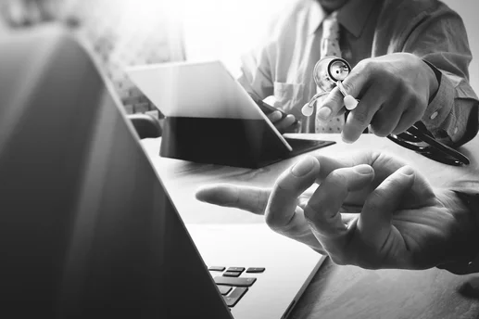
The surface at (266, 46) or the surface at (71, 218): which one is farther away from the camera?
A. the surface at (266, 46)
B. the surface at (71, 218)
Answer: A
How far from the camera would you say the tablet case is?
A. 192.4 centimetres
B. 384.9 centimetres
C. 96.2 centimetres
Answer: C
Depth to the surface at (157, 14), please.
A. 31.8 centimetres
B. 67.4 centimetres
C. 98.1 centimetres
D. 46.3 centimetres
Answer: C
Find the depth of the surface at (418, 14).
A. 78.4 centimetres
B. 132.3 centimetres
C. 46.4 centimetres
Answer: A
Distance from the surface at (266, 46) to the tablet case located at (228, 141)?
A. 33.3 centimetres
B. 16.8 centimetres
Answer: B
